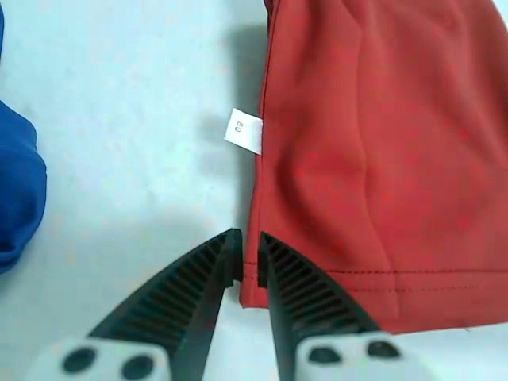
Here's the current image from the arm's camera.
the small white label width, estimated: 0.015 m
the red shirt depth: 0.161 m
